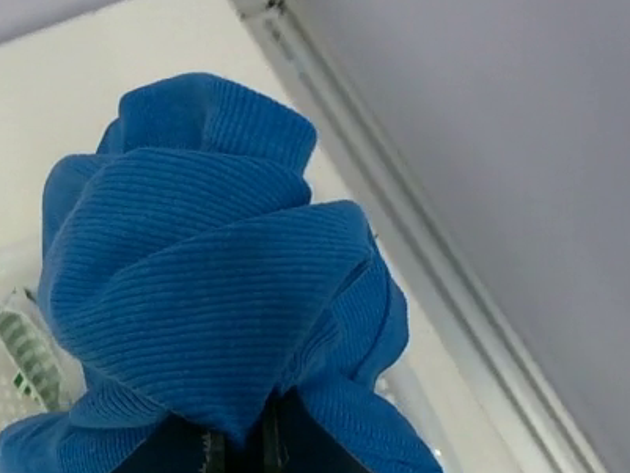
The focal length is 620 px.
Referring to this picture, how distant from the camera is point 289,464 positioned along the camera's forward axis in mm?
85

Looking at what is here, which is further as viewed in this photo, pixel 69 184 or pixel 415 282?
pixel 415 282

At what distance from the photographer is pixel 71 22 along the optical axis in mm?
555

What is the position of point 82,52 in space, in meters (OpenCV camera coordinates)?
(-0.207, -0.163, 0.544)

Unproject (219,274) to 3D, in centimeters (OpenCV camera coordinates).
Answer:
(-1.8, 0.7, 11.6)

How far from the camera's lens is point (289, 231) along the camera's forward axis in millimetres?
123

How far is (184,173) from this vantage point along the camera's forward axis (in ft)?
0.398

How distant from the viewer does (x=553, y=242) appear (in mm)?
450

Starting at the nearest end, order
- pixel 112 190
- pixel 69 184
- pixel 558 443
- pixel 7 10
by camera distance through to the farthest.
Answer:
pixel 112 190
pixel 69 184
pixel 558 443
pixel 7 10

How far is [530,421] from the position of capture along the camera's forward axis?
18.75 inches

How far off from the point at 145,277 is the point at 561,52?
33.9 cm

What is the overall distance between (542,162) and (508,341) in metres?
0.152

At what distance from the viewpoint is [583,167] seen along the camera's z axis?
401 mm

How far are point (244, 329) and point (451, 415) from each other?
387 mm

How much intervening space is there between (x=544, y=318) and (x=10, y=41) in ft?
1.673

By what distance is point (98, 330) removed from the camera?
0.367ft

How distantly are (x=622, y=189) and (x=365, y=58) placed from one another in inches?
10.50

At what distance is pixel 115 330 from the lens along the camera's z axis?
0.112 meters

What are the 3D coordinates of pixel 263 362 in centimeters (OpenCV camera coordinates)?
(-0.9, 2.3, 11.0)

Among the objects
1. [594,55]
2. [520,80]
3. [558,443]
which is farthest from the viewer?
[558,443]

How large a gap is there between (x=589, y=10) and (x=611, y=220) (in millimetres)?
123

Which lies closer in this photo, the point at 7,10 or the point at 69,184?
the point at 69,184
